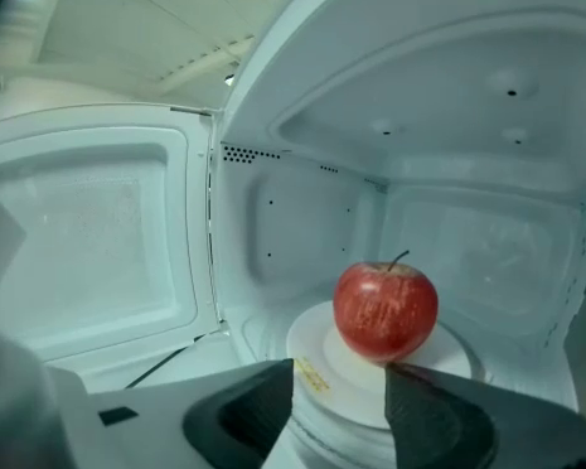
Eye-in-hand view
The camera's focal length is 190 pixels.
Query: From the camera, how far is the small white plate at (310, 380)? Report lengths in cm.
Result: The small white plate at (310, 380) sits about 11.0 centimeters away.
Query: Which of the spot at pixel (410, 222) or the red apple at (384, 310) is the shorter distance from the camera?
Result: The closer one is the red apple at (384, 310).
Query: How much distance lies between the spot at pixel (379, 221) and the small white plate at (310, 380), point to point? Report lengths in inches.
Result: approx 10.2 inches
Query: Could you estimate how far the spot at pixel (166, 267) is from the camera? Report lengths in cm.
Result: I'd say 17.8 centimeters.
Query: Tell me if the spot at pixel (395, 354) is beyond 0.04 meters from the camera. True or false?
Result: true
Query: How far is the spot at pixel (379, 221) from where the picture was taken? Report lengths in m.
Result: Close to 0.293 meters.
